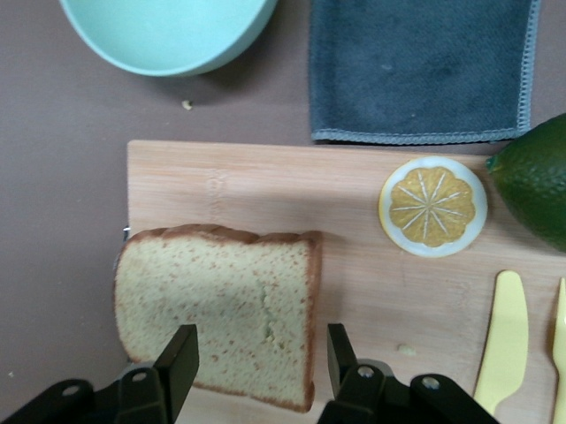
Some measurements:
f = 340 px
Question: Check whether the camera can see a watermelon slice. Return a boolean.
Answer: false

